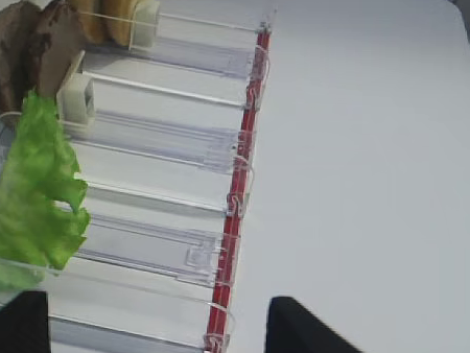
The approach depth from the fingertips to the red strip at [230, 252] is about 20 cm.
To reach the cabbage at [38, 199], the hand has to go left.
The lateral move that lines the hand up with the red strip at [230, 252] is 5 cm right.
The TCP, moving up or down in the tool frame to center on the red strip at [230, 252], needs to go 8 cm down.
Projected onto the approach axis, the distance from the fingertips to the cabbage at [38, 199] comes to 16 cm.
